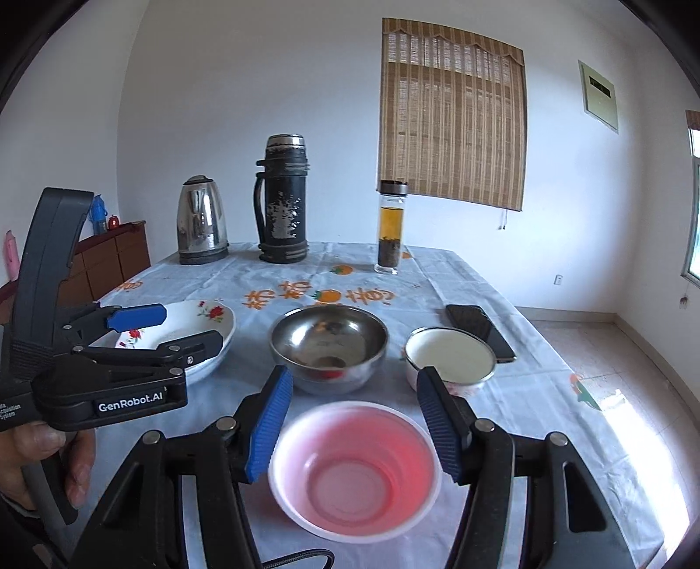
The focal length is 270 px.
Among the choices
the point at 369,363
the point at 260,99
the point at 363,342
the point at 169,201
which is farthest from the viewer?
the point at 169,201

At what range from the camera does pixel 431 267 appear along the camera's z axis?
27.06 inches

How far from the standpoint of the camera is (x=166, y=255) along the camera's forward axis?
2.04 m

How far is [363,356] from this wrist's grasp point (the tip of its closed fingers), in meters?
0.16

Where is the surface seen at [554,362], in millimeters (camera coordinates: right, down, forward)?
(313, 94, 323)

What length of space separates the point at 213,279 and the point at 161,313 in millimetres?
399

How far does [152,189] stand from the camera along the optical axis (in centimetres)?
176.6

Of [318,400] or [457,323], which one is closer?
[318,400]

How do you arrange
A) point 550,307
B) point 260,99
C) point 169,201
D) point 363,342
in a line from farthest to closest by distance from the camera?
point 550,307, point 169,201, point 260,99, point 363,342

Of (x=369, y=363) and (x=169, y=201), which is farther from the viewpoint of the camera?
(x=169, y=201)

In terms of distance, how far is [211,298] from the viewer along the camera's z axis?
1.535ft

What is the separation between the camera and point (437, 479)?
0.14 meters

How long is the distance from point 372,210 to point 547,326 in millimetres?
1866

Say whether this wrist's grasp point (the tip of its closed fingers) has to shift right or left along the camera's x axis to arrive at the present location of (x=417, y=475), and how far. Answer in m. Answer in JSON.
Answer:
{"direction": "right", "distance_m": 0.045}

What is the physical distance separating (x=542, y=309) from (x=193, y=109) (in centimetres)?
350.6

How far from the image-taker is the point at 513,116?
142.4 cm

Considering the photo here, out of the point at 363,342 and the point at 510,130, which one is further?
the point at 510,130

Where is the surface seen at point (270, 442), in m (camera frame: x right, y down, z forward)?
(-0.030, 0.052, 0.086)

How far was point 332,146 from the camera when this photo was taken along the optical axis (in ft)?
5.37

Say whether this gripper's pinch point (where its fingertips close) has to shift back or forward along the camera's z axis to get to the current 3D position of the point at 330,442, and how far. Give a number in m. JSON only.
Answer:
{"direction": "forward", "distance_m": 0.070}

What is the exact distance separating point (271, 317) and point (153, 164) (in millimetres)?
2398

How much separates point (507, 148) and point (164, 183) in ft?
9.23

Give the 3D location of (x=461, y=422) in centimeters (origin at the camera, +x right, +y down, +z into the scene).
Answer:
(3.7, 4.1, 8.0)

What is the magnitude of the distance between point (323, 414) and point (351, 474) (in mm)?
59

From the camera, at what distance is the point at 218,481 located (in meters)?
0.05

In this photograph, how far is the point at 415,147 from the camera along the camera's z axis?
1651mm

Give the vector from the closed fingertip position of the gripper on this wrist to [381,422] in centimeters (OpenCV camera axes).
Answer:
(2.2, 5.9, 6.7)
